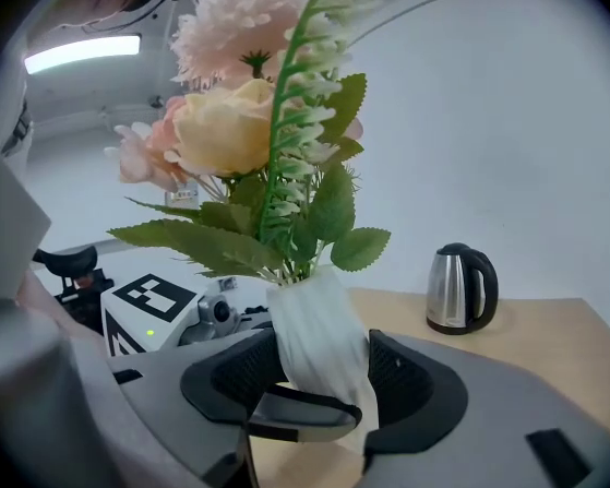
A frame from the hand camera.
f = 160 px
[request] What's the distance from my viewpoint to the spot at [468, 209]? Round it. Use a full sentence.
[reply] Along the camera's viewing axis, the spot at [468, 209] is 39 centimeters out.
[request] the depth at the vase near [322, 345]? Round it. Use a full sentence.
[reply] Judging by eye, the vase near [322, 345] is 8 centimeters from the camera.
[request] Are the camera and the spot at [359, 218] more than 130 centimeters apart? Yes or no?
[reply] No
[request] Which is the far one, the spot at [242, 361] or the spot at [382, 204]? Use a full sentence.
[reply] Between the spot at [242, 361] and the spot at [382, 204], the more distant from the lens is the spot at [382, 204].
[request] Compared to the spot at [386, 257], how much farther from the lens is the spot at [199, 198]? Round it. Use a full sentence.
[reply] The range offset of the spot at [199, 198] beyond the spot at [386, 257] is 141 centimeters.
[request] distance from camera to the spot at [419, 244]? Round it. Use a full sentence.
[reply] The camera is separated from the spot at [419, 244] by 54 centimeters.
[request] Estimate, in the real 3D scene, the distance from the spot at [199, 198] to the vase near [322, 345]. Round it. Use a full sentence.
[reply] Between the spot at [199, 198] and the vase near [322, 345], the distance is 255 centimeters.
